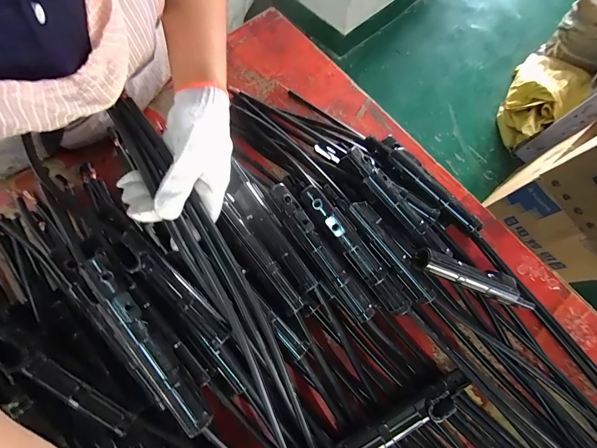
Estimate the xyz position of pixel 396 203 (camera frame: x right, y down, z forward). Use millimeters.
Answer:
(128, -27, 388)

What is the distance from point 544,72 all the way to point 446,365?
5.210 ft

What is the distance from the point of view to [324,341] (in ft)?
1.35

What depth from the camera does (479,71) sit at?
59.10 inches

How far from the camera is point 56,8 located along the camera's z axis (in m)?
0.20

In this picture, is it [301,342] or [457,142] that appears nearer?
[301,342]

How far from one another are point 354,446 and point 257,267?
230 mm

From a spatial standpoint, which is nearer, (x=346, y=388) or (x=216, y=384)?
(x=216, y=384)

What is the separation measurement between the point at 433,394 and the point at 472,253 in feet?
0.69

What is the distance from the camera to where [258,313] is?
0.31 metres

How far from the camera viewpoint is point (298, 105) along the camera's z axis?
1.664ft

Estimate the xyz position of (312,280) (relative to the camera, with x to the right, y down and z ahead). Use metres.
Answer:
(0.016, 0.068, 0.355)

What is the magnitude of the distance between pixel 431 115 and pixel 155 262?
4.863ft

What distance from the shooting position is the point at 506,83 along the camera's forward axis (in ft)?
4.76

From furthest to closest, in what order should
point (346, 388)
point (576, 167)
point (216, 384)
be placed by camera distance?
point (576, 167)
point (346, 388)
point (216, 384)

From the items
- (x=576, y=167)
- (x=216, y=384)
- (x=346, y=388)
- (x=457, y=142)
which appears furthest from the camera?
(x=457, y=142)

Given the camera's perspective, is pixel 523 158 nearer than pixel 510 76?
Yes

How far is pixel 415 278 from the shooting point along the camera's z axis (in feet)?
1.22

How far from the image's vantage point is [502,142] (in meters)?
1.36

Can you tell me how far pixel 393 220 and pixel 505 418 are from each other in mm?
293

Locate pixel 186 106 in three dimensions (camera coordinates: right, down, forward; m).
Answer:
(-0.108, -0.114, 0.289)

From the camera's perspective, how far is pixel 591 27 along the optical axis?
1.23 meters

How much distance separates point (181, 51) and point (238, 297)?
26.0cm
